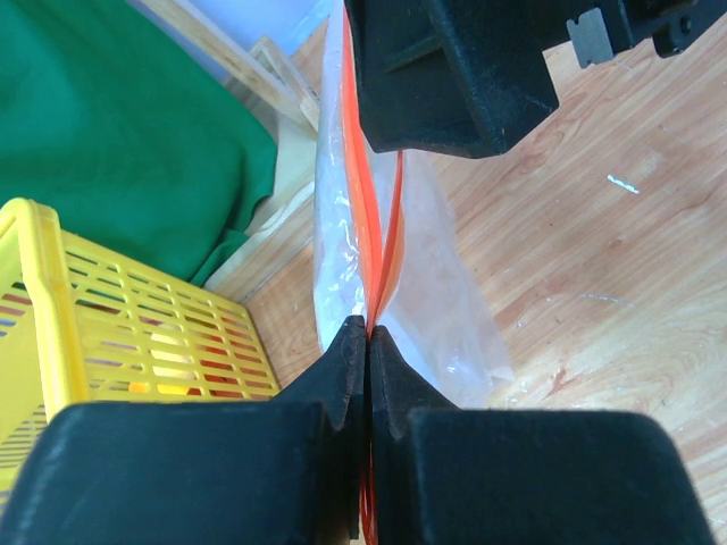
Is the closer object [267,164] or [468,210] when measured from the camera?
[468,210]

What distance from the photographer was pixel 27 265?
27.7cm

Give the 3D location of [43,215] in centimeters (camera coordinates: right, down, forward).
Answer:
(-23.0, -4.3, 30.8)

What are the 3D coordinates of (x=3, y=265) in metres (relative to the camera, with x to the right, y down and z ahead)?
(-0.280, -0.009, 0.335)

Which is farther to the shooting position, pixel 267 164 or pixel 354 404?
pixel 267 164

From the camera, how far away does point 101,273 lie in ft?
1.098

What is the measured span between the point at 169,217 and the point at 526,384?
1.218 ft

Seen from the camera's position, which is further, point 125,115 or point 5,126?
point 125,115

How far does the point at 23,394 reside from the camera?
45.2 cm

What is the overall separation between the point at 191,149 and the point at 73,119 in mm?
114

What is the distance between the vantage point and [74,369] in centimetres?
24.4

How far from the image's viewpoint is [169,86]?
0.432 meters

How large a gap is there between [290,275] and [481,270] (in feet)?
0.694

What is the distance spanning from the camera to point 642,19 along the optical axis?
74 mm

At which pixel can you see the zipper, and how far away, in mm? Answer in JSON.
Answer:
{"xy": [364, 204], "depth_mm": 152}

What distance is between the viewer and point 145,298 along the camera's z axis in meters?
0.361

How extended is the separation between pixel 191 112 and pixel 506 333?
0.376 meters

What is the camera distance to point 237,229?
20.68 inches
